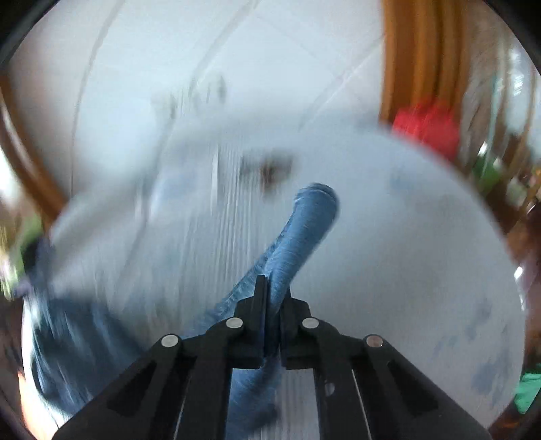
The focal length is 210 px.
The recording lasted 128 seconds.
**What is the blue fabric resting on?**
A white table

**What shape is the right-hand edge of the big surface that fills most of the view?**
Curved and rounded

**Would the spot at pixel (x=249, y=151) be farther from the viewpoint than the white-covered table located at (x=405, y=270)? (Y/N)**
Y.

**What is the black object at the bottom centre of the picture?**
It is a gripper with dark fingers.

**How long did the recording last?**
The recording lasted 128 seconds.

